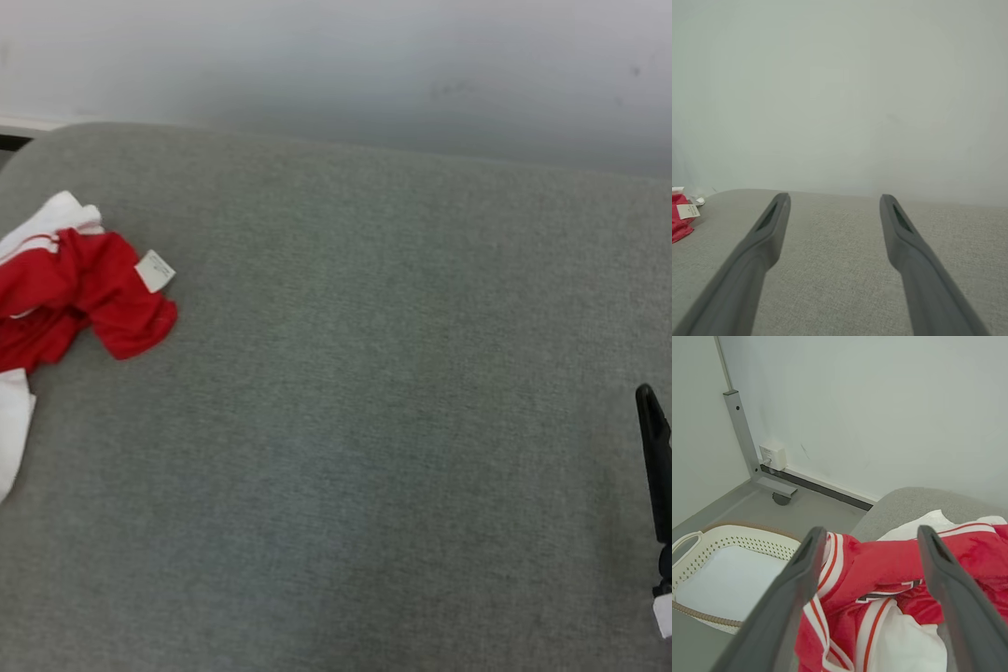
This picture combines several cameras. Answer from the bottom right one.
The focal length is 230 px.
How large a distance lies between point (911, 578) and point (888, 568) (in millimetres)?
21

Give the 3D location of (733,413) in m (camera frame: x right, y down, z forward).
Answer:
(-0.318, -0.270, 0.709)

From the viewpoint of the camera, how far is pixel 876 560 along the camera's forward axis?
0.668ft

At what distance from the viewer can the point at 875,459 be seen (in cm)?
69.6

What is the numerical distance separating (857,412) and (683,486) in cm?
52.4

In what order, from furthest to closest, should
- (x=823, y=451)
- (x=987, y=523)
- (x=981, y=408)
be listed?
(x=823, y=451)
(x=981, y=408)
(x=987, y=523)

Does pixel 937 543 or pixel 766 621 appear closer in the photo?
pixel 766 621

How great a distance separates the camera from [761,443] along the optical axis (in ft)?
2.989

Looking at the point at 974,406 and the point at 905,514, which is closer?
the point at 905,514

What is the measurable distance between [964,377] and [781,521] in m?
0.659

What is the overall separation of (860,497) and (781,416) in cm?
38.9

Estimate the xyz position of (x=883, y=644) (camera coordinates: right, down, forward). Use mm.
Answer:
(35, 113, 185)

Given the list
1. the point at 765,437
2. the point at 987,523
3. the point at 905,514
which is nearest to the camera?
the point at 987,523

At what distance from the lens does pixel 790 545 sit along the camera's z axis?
59.1 cm

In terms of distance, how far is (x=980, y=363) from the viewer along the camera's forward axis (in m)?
0.426

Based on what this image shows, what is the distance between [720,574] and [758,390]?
58.8 centimetres

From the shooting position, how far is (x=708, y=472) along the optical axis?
0.723m

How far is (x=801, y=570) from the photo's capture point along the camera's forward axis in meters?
0.080

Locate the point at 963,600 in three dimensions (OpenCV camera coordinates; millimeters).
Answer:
(35, 28, 63)

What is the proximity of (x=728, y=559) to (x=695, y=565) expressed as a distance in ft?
0.234

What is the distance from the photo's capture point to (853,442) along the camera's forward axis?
2.321 ft

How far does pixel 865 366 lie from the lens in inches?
21.89

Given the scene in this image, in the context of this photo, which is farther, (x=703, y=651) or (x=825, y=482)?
(x=825, y=482)
